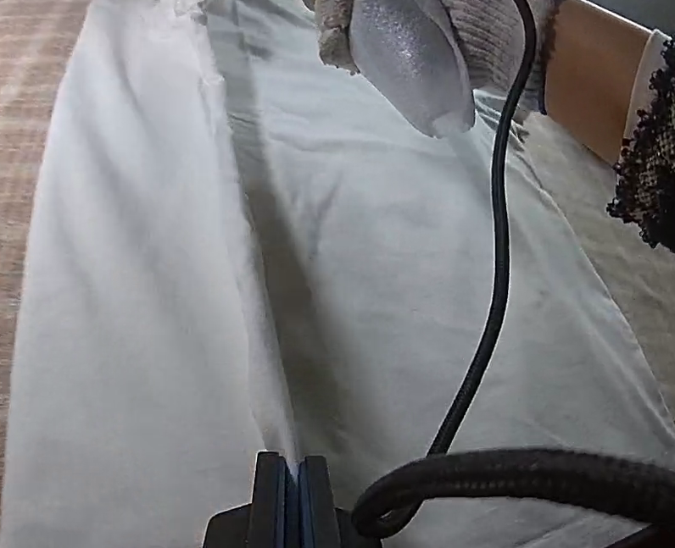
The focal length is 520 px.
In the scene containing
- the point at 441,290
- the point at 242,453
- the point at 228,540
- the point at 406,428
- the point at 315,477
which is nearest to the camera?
the point at 228,540

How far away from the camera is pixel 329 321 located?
0.20m

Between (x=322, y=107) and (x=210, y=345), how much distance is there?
0.19 metres

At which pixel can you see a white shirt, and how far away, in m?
[141,270], 0.185 m

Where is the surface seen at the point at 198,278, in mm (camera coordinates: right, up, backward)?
(-53, -1, -192)

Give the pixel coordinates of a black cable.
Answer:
(497,219)

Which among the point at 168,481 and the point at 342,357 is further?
the point at 342,357

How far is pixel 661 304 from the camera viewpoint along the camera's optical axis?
338mm

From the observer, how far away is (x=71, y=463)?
132 mm

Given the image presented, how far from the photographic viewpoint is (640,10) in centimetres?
65.9

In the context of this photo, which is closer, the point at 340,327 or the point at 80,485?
the point at 80,485

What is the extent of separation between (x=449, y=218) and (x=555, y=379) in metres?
0.10

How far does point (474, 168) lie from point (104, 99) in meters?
0.23

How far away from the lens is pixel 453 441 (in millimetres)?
186

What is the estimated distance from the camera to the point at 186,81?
279 millimetres

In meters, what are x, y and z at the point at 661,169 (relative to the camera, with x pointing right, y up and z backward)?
(0.098, 0.033, -0.132)

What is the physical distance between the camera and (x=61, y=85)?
0.25 meters

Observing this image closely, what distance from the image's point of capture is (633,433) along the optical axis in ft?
0.77

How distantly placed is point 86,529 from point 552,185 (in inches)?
14.92
